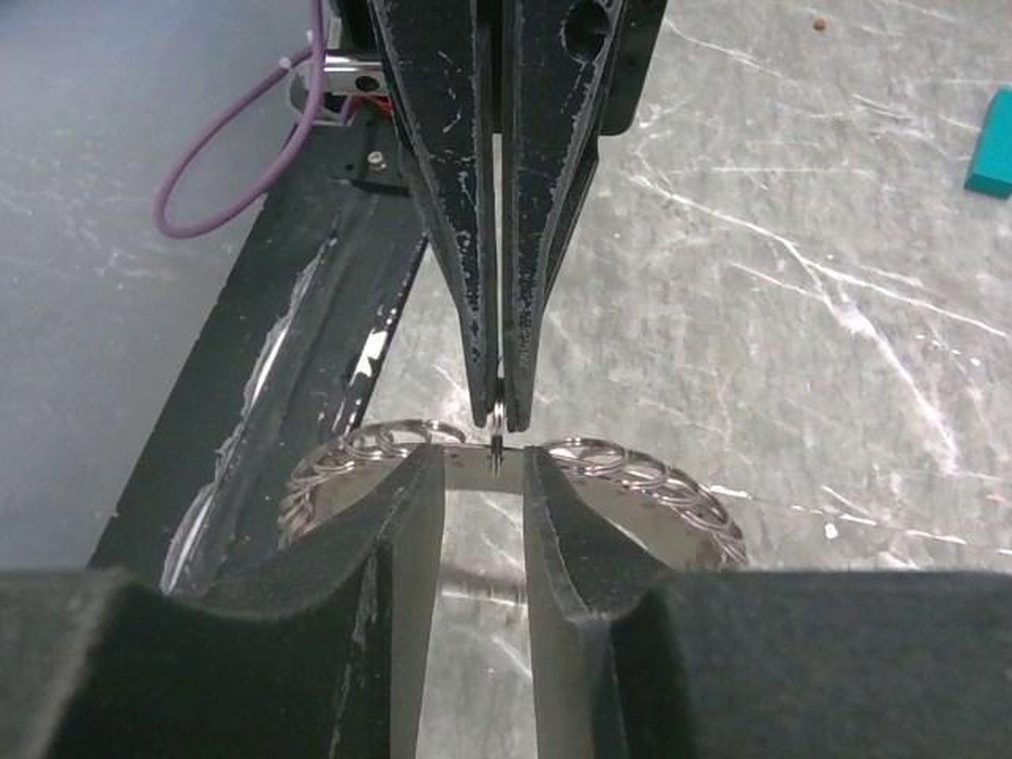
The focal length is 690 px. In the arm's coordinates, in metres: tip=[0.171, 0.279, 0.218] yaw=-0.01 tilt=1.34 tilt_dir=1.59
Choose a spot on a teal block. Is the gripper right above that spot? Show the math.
Teal block: pixel (998, 165)
Where the gripper would land: (542, 606)
Offset right in the picture ≈ 0.279 m
Offset up in the picture ≈ 0.247 m
Picture right, in the arm's axes = (cos(yaw), sin(yaw)) = (cos(-0.01), sin(-0.01)) = (1.000, -0.010)
Picture up, in the arm's axes = (-sin(yaw), cos(yaw)) = (0.010, 1.000)
Move = offset right × picture right + offset up × picture up = 0.279 × (1.000, -0.010) + 0.247 × (0.010, 1.000) = (0.281, 0.244) m
New position = tip + move = (0.171, 0.279) + (0.281, 0.244) = (0.452, 0.523) m
Length of the move = √(0.281² + 0.244²) = 0.372 m
Lined up (within 0.02 m)? 0.372 ≥ 0.02, so no
